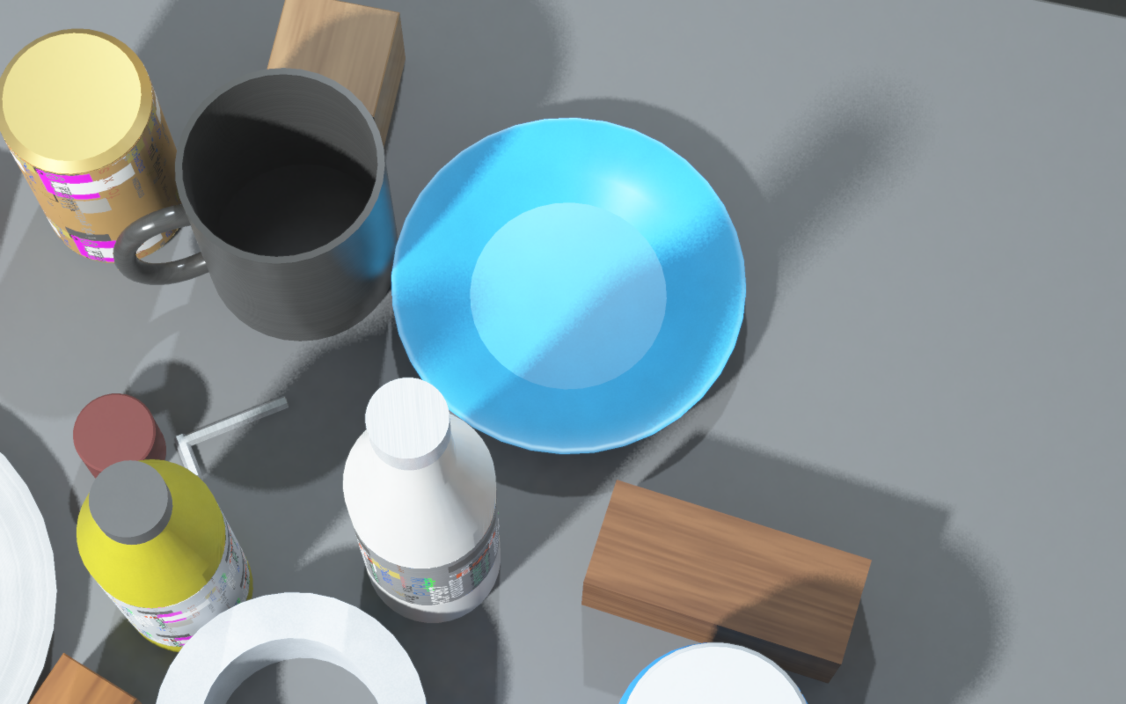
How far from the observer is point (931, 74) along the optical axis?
46.15 inches

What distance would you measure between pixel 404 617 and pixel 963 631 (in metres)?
0.248

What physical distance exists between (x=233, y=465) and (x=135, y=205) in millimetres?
126

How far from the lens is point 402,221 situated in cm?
114.8

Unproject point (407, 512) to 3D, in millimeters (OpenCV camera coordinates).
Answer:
(-59, 61, 936)

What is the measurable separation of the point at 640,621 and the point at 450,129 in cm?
25.1

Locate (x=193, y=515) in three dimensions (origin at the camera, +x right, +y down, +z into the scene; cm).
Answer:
(-14.5, 6.4, 96.8)

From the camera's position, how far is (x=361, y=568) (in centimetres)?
109.9

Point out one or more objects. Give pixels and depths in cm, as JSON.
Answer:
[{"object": "block", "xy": [725, 581], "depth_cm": 104.9}, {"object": "hex key", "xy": [222, 428], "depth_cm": 111.2}]

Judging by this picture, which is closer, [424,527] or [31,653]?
[424,527]

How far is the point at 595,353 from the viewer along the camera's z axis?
1126mm

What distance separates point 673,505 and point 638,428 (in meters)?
0.053

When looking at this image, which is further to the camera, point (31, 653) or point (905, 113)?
point (905, 113)

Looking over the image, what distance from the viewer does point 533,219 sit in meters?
1.145

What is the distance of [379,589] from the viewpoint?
1.069 m

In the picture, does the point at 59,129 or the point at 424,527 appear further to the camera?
the point at 59,129

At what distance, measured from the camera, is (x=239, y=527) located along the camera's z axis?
1104mm

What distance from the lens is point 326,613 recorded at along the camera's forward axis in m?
1.045
